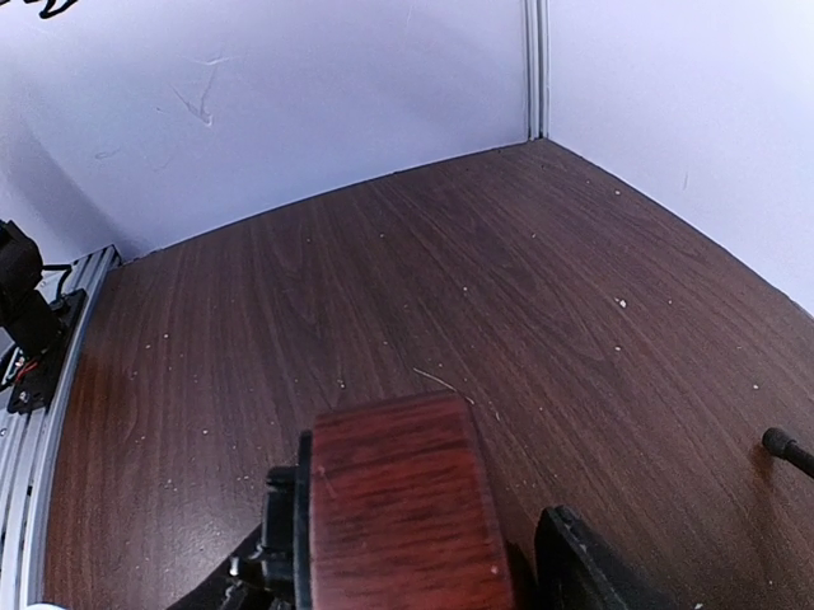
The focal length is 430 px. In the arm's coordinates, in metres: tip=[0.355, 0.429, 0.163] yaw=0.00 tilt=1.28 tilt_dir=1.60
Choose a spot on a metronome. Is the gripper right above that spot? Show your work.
Metronome: pixel (394, 502)
Spot straight below the gripper: (419, 533)
Offset right in the image ≈ 0.002 m
Offset up in the image ≈ -0.013 m (measured parallel to the ground, though from here the point appears above the landing spot)
Image right, in the arm's axes = (cos(yaw), sin(yaw)) = (cos(0.00), sin(0.00)) = (1.000, 0.000)
Image up, in the arm's axes = (-sin(yaw), cos(yaw)) = (0.000, 1.000)
Move = offset right × image right + offset up × image up = 0.002 × (1.000, 0.000) + (-0.013) × (0.000, 1.000) = (0.002, -0.013) m
Target = tip + move = (0.355, 0.429) + (0.002, -0.013) = (0.357, 0.416) m
Distance to move = √(0.002² + (-0.013)²) = 0.013 m
Lined up (within 0.02 m)? 0.013 < 0.02, so yes
